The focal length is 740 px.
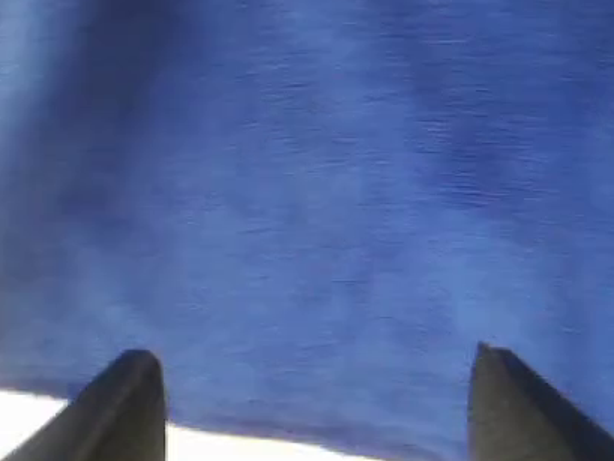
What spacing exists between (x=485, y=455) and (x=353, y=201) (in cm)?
7.7

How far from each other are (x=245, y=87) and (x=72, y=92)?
44 mm

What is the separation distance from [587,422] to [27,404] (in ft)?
0.615

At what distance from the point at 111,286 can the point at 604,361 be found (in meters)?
0.132

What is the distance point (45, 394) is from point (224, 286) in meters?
0.071

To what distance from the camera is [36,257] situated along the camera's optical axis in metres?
0.210

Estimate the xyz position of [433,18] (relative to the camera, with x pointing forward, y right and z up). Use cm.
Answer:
(16.0, 2.7, 4.6)

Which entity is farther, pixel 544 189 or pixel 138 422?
pixel 544 189

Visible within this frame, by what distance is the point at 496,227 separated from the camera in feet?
0.590

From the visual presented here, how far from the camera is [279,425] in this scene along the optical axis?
0.698 feet

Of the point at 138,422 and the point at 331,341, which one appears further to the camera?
the point at 331,341

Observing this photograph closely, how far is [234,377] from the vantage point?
210 millimetres

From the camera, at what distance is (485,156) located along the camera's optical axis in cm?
17.4

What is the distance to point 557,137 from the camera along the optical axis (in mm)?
169

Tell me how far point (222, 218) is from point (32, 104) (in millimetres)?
56

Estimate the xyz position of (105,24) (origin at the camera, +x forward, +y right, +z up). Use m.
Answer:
(0.174, -0.048, 0.049)

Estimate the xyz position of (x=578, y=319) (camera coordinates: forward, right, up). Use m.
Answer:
(0.184, 0.067, -0.022)

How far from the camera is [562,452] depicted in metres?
0.091

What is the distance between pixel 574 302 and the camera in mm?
183

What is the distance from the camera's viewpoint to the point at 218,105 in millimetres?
181

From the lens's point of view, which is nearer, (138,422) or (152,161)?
(138,422)
